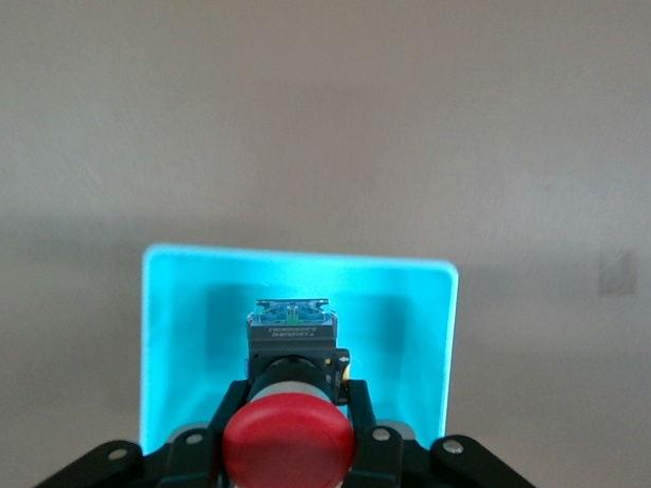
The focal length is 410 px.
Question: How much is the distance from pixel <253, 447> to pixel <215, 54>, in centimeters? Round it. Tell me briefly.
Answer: The straight-line distance between pixel <253, 447> and pixel <215, 54> is 22 centimeters.

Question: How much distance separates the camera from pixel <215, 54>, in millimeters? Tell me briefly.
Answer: Pixel <215, 54> sits 243 millimeters from the camera.

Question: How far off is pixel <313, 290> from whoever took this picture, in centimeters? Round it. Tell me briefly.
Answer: Pixel <313, 290> lies at roughly 25 centimeters from the camera.

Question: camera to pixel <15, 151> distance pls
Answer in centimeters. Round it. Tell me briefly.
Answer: In this image, the depth of pixel <15, 151> is roughly 25 centimeters.

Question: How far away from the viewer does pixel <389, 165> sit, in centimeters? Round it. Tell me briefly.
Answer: The distance from the camera to pixel <389, 165> is 25 centimeters.

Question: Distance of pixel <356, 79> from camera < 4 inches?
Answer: no

